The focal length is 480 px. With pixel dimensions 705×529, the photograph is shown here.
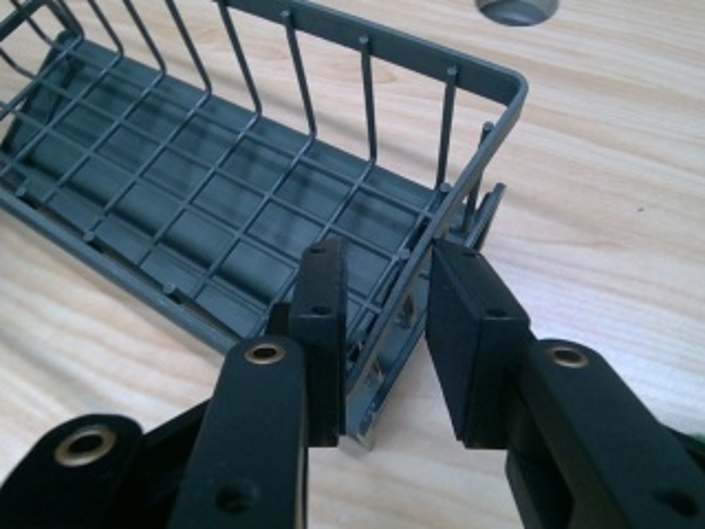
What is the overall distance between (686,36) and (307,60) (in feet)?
0.703

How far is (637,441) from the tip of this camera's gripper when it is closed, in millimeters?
65

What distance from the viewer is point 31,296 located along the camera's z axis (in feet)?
0.729

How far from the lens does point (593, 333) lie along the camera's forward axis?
19.5 centimetres

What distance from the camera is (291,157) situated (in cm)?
21.6

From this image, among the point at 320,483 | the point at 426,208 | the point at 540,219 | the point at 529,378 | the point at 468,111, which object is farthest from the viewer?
the point at 468,111

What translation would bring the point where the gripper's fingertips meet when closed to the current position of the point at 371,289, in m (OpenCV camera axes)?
(-0.001, 0.003, 0.071)

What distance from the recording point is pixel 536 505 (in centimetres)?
6.4

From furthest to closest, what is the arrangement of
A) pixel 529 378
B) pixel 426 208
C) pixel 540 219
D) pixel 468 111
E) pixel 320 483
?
1. pixel 468 111
2. pixel 540 219
3. pixel 426 208
4. pixel 320 483
5. pixel 529 378

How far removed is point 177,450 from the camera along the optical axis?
0.212ft

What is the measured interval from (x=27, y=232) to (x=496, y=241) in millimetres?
231

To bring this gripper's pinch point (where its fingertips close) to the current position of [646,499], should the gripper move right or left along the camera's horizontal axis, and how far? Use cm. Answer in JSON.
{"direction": "right", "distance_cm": 2.1}

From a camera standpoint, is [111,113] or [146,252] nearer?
[146,252]

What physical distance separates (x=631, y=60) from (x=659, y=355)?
0.554 ft

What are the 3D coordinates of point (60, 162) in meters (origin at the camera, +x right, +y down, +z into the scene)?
(-0.142, -0.050, 0.230)

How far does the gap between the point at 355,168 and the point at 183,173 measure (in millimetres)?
80

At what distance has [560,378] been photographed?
0.065 m

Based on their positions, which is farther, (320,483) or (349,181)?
(349,181)

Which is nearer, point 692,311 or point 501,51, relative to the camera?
point 692,311

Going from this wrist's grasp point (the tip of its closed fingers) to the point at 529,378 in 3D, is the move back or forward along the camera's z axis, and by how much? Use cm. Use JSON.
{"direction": "back", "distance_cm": 4.4}

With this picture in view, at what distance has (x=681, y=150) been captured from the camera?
232 mm

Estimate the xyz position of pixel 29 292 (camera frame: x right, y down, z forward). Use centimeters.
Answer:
(-15.2, 1.3, 22.4)

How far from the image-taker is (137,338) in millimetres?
208

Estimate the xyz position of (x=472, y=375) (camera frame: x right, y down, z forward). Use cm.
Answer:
(1.9, 1.8, 7.6)

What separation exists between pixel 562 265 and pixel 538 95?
10.2 cm

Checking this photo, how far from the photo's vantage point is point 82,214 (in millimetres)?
222

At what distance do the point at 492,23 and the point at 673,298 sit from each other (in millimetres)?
187
